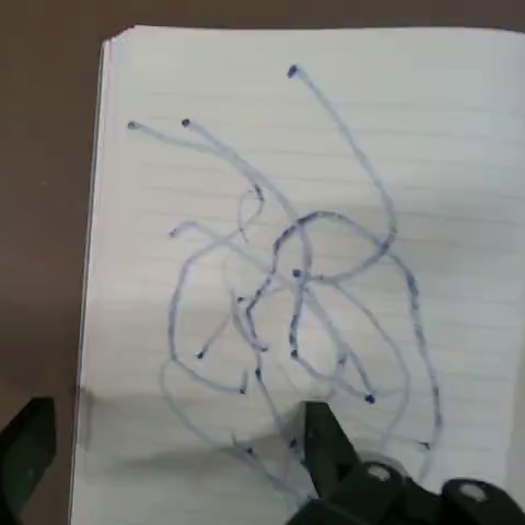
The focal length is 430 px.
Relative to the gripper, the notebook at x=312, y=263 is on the right.
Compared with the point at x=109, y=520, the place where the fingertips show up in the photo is higher.
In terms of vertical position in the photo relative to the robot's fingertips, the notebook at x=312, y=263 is further up.
